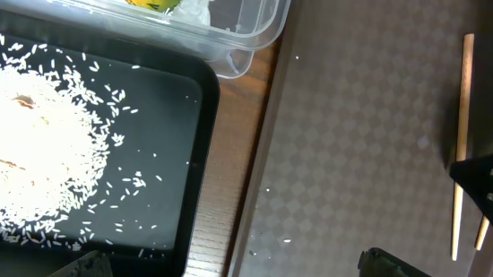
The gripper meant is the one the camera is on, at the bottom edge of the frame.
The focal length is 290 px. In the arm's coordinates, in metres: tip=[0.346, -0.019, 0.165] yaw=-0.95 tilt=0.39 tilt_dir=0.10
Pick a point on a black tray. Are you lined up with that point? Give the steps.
Black tray: pixel (172, 88)
Going straight down, the gripper lands at: (194, 177)
Gap right in the image ≈ -0.019 m
Gap up in the image ≈ 0.077 m
Image right, in the arm's axes = (cos(yaw), sin(yaw)) = (cos(-0.95), sin(-0.95)) = (0.582, -0.813)
Image up, in the arm's axes = (-sin(yaw), cos(yaw)) = (0.813, 0.582)
Move = gap right * image right + gap up * image up = -0.019 * (0.582, -0.813) + 0.077 * (0.813, 0.582) = (0.052, 0.060) m
New position = tip + move = (0.346, -0.019) + (0.052, 0.060) = (0.398, 0.041) m
Distance to move = sqrt(0.052^2 + 0.060^2) = 0.079 m
Lined up (within 0.02 m)? 0.079 >= 0.02, so no
